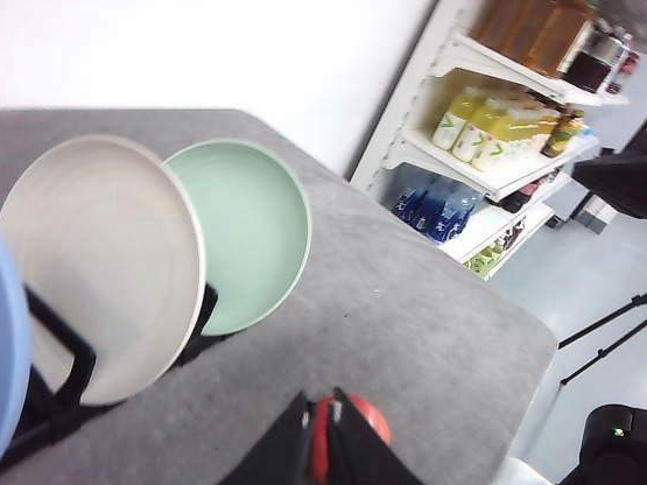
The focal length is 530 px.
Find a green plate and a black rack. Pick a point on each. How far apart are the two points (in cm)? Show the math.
Green plate: pixel (248, 198), depth ≈ 57.0 cm
Black rack: pixel (51, 416), depth ≈ 39.2 cm
Gap in the image plane ≈ 22.4 cm
Depth gap = 57.0 - 39.2 = 17.8 cm
Distance = √(gap in the image plane² + depth gap²) = √(22.4² + 17.8²) = 28.6 cm
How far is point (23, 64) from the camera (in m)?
0.752
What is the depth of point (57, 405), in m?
0.401
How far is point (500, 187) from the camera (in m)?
1.725
